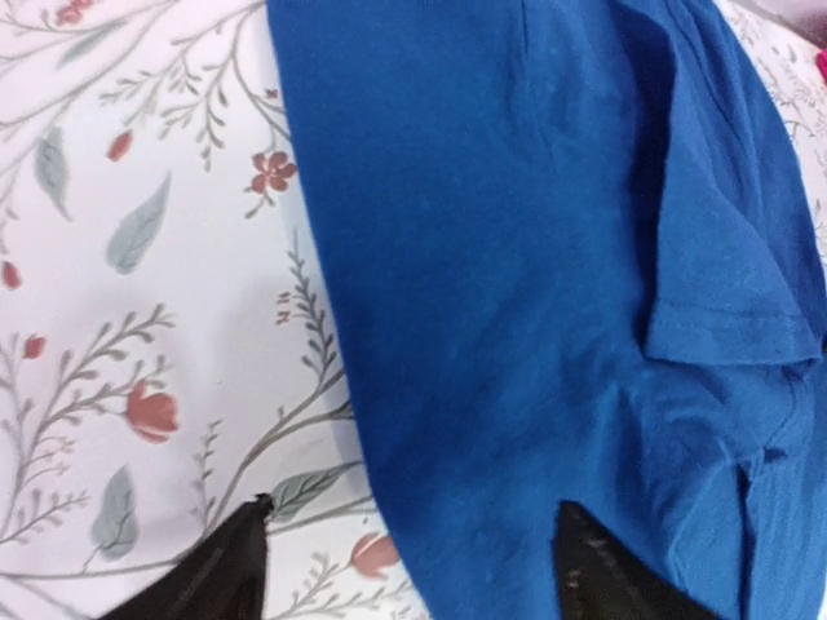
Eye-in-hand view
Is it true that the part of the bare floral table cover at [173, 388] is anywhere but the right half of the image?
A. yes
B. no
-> A
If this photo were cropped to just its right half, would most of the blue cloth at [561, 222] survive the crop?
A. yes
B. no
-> A
